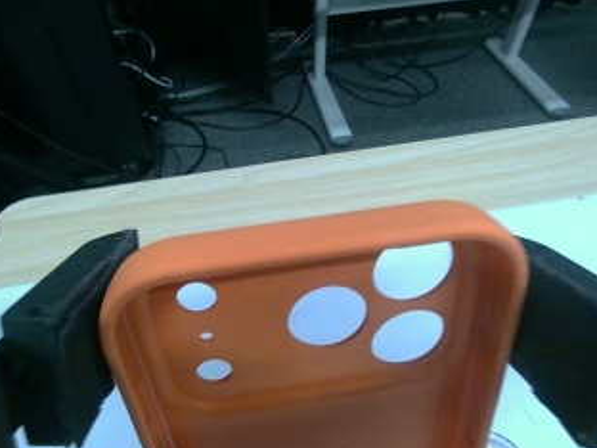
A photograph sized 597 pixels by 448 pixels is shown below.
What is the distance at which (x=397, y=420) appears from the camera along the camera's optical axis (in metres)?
0.10

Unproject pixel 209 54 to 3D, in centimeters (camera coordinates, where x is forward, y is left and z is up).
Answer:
(136.0, 29.7, 56.1)

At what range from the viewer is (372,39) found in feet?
5.92

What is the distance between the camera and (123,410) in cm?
19.6

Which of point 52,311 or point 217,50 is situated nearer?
point 52,311

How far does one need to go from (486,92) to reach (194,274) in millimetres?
1704

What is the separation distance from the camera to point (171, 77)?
1.56 m

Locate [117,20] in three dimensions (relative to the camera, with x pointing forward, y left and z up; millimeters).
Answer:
(1308, 588, 662)

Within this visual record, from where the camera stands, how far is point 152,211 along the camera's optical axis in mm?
301

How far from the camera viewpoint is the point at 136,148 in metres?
1.20

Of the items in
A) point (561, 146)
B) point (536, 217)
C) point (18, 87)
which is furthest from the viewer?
point (18, 87)

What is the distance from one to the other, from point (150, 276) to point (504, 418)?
0.612 feet

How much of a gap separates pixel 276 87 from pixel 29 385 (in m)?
1.64

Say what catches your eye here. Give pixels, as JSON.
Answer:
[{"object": "orange case", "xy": [316, 322]}]

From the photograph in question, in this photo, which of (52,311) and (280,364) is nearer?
(52,311)

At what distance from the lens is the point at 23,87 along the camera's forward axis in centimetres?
96.8

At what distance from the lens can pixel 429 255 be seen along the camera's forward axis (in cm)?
24.7

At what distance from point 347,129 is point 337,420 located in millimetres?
1342
